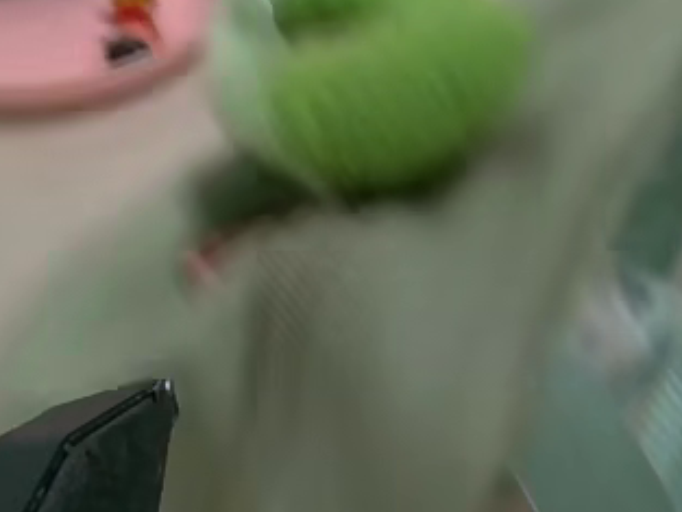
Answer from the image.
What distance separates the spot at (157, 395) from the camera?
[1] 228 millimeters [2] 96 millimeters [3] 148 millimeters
2
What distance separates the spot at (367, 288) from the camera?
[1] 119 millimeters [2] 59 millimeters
1
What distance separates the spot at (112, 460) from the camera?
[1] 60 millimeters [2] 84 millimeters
2
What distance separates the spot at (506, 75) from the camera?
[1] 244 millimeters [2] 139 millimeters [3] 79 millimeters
2
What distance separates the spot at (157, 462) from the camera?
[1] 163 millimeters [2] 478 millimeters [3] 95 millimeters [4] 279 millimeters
3
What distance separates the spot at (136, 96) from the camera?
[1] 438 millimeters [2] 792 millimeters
1
